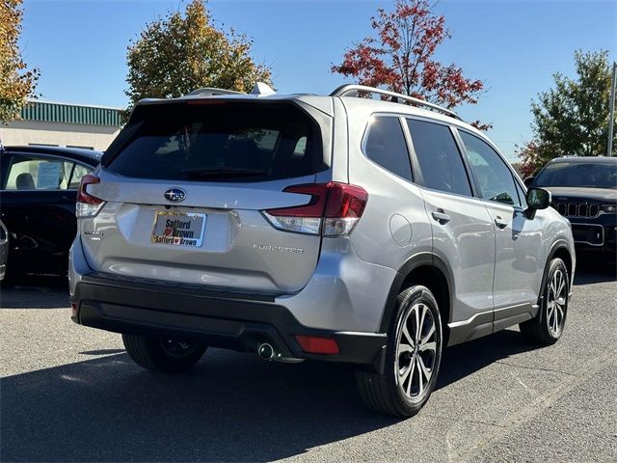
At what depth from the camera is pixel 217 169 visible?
4.07 m

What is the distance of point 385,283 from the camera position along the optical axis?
4047 mm

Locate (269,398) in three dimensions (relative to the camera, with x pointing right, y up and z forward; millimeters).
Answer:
(-255, -1094, 4832)

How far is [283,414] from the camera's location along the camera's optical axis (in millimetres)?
4547

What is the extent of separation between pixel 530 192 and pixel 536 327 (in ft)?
4.09

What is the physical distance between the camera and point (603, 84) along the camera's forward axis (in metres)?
39.1

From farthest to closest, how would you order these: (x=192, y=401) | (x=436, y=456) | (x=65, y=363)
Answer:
(x=65, y=363) → (x=192, y=401) → (x=436, y=456)

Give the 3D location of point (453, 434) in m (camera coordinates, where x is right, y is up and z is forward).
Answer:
(0.83, -1.16, 4.23)

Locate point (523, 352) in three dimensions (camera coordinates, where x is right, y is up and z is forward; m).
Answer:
(1.87, -1.06, 6.45)

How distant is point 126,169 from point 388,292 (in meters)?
1.70

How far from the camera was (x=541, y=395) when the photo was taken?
16.6 ft

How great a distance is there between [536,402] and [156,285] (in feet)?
8.65

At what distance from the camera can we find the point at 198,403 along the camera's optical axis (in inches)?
183

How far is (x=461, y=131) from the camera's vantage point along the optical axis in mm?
5520

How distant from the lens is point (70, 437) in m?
3.99

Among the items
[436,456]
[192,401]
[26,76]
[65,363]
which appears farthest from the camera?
[26,76]

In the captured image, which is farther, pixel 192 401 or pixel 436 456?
pixel 192 401

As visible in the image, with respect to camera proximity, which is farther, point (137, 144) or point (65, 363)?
point (65, 363)

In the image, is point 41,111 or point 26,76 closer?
point 26,76

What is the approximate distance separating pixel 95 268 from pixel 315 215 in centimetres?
143

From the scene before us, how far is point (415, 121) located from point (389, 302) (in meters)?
1.41

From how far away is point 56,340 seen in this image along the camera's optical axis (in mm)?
6254

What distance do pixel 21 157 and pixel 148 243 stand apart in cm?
523
